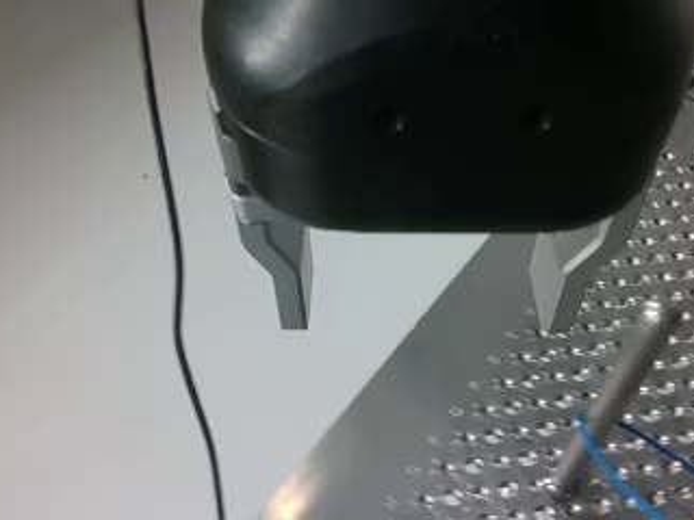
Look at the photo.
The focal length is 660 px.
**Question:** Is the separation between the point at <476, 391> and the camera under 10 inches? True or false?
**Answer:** False

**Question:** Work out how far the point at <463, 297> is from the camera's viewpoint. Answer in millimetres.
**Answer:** 394 millimetres from the camera.

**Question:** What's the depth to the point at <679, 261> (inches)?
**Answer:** Maybe 15.8 inches.

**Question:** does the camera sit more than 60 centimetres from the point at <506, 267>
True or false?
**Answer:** False

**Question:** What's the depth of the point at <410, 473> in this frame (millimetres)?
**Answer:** Estimated at 332 millimetres.

